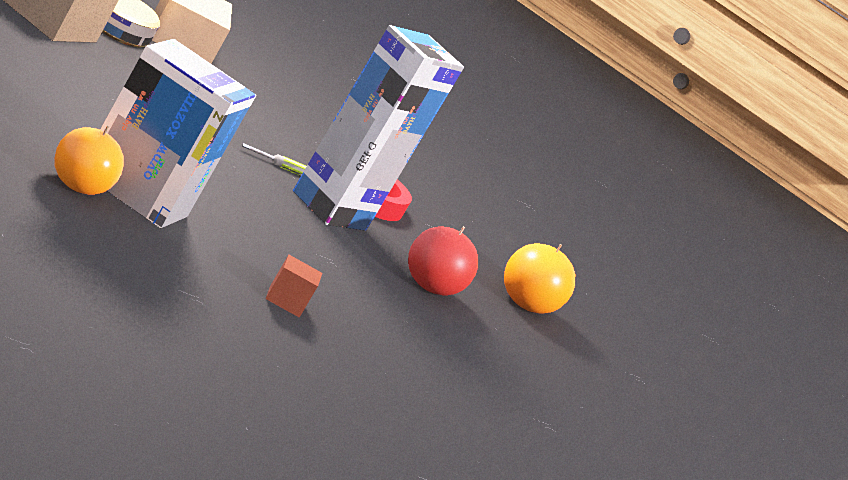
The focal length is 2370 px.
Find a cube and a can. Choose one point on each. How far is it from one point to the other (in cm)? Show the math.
Cube: pixel (294, 286), depth: about 237.9 cm
Can: pixel (132, 23), depth: about 281.2 cm
Difference in the image plane: about 37.2 cm
Depth difference = 281.2 - 237.9 = 43.3 cm
Distance = sqrt(difference in the image plane^2 + depth difference^2) = sqrt(37.2^2 + 43.3^2) = 57.1 cm
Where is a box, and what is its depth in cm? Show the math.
Location: (194, 24)
Edge pixels: (159, 27), (228, 32)
Size in the image = sqrt((228 - 159)^2 + (32 - 27)^2) = 69 px
Physical size: about 8.4 cm
Depth = focal length * physical size / size in the image = 2370 * 8.4 / 69 = 288.5 cm
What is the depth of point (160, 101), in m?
2.373
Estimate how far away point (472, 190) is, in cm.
304.5
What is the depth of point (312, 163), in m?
2.679
